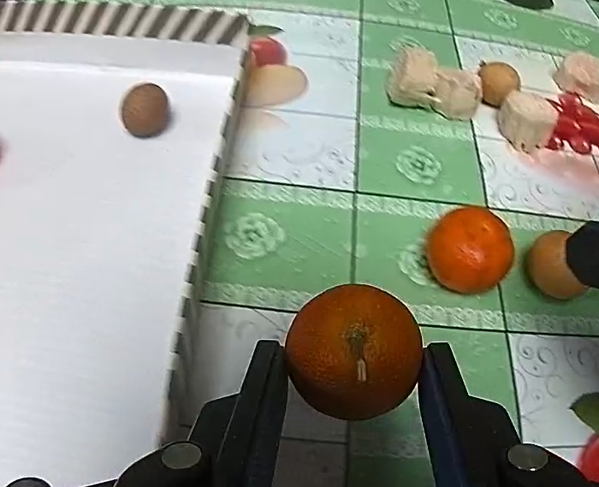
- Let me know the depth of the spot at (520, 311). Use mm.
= 190
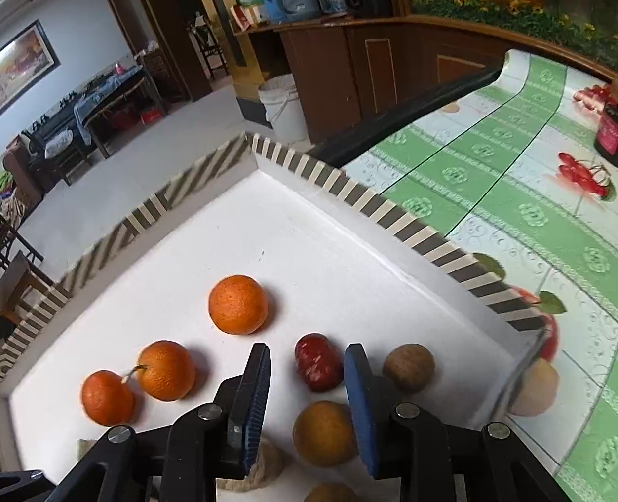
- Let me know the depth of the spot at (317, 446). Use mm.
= 98
